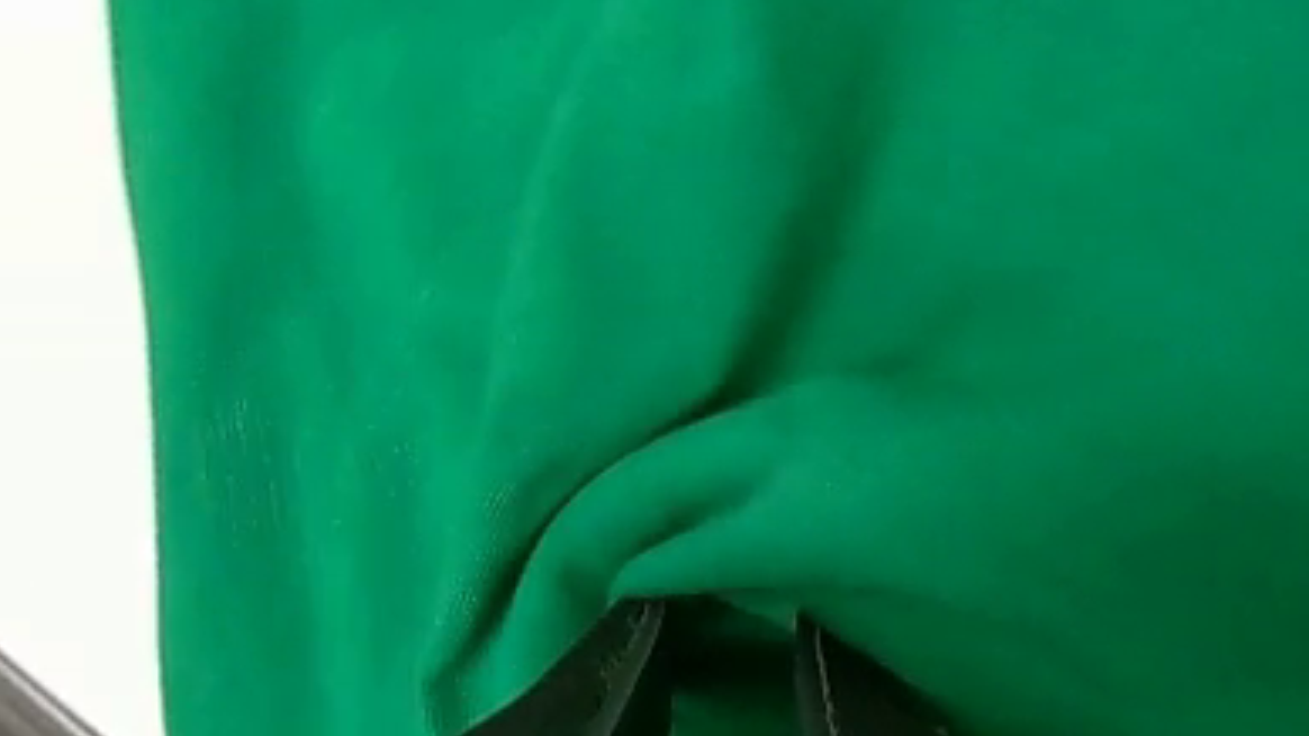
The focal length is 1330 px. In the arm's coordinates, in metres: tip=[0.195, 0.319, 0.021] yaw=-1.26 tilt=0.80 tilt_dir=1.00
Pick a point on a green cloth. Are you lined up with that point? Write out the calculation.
Green cloth: pixel (1104, 190)
Spot straight below the gripper: (731, 646)
Gap right in the picture ~ 0.040 m
Gap up in the picture ~ 0.052 m
Picture right, in the arm's axes = (cos(yaw), sin(yaw)) = (cos(-1.26), sin(-1.26)) = (0.306, -0.952)
Picture up, in the arm's axes = (-sin(yaw), cos(yaw)) = (0.952, 0.306)
Move = gap right * picture right + gap up * picture up = 0.040 * (0.306, -0.952) + 0.052 * (0.952, 0.306) = (0.062, -0.022) m
Target = tip + move = (0.195, 0.319) + (0.062, -0.022) = (0.257, 0.297) m
Distance to move = sqrt(0.062**2 + (-0.022)**2) = 0.066 m
Lined up (within 0.02 m)? 0.066 >= 0.02, so no
